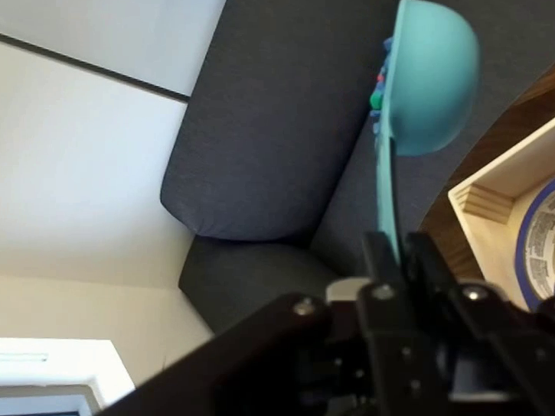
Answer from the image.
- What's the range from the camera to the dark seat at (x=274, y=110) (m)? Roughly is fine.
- 1.4 m
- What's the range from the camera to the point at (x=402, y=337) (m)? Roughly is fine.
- 0.1 m
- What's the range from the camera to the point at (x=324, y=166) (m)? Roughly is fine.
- 1.4 m
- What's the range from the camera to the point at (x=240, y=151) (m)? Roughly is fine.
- 1.4 m
